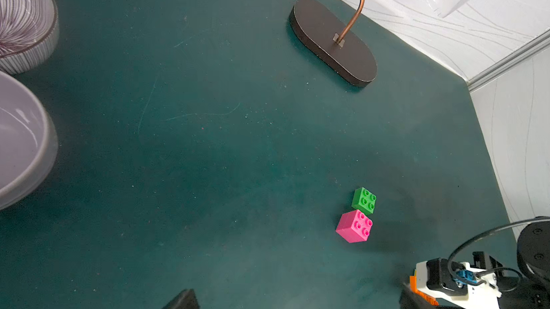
Question: Along the approach direction, how far is the pink brick at <355, 224> past the fingertips (cm)?
Answer: 19.1 centimeters

Question: Are my fingertips within 66 centimeters of the green square brick at <364, 199>? Answer yes or no.
Answer: yes

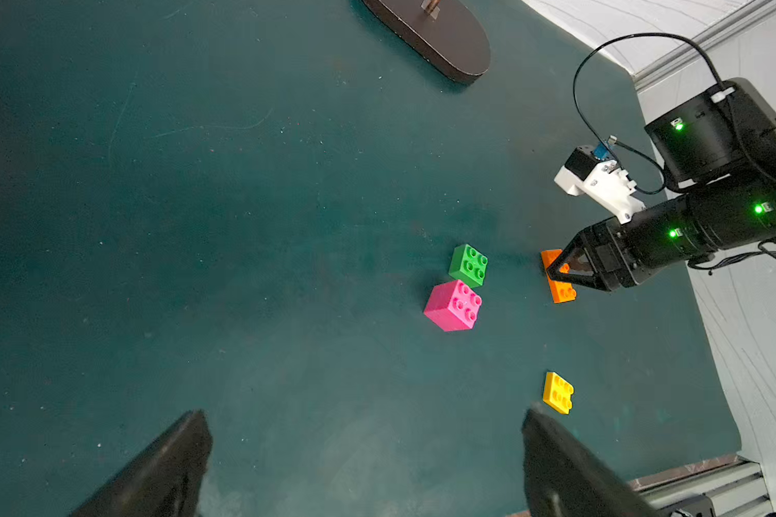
Question: Along the approach direction, how far is the green square brick at <468, 266> past the fingertips (cm)?
Answer: 24.0 centimeters

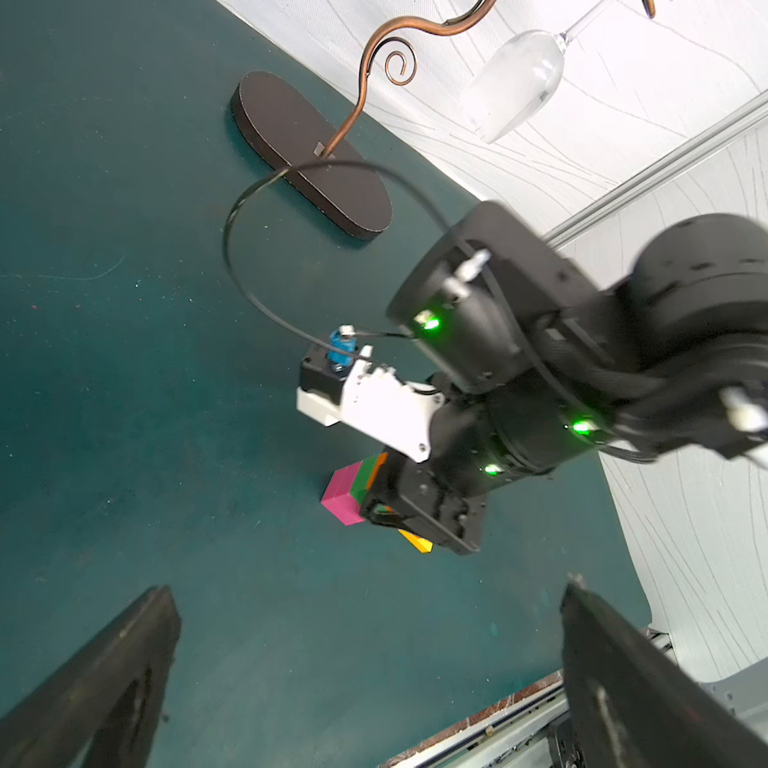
Question: Along the approach direction, how far is the pink brick past the fingertips (cm)?
Answer: 19.5 centimeters

